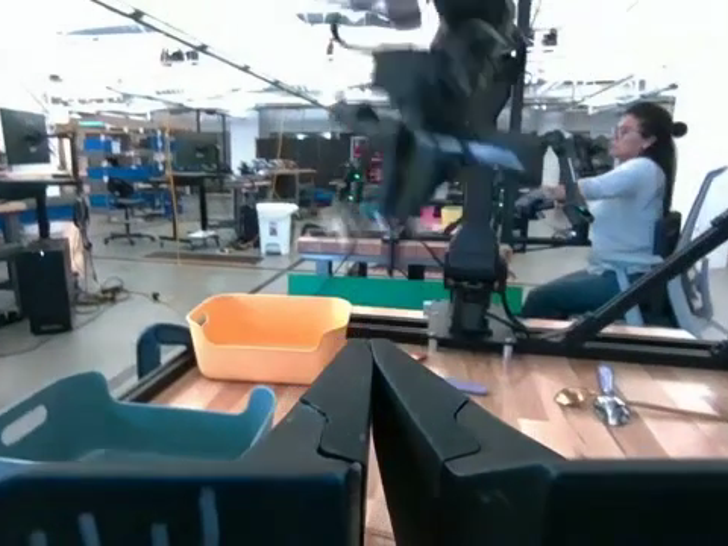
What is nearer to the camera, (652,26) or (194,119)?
(652,26)

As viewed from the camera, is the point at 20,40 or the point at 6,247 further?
the point at 20,40

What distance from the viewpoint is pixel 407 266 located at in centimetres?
179.4

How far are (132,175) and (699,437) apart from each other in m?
5.630

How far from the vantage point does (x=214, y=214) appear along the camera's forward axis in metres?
5.960

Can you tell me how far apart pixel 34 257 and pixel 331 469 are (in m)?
3.839

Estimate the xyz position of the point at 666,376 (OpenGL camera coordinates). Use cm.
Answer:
(39.8, -13.8, -67.6)

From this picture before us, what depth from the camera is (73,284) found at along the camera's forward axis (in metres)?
3.386

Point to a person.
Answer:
(611, 191)

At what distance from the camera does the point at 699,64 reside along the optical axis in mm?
4385

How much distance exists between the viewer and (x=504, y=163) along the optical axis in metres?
0.383

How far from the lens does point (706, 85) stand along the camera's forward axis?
4400 millimetres

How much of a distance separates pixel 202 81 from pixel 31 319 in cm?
316.1

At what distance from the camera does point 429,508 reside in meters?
0.067

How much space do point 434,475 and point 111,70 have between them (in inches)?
234.68

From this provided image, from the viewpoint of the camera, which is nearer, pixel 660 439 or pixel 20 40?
pixel 660 439

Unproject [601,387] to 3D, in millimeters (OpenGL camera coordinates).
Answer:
(294, -143, -631)

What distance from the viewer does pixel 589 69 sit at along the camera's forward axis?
4.640 metres
